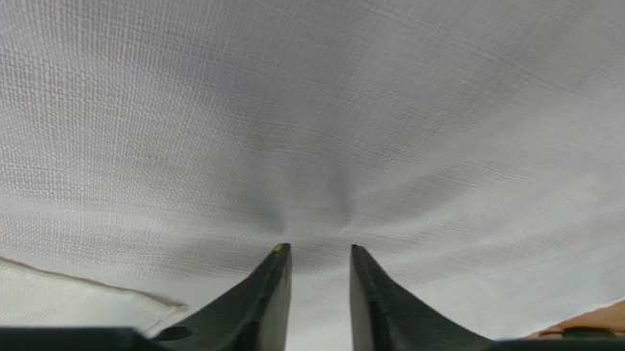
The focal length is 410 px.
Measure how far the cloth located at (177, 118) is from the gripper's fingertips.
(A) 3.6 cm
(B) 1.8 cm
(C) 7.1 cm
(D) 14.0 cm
(C) 7.1 cm
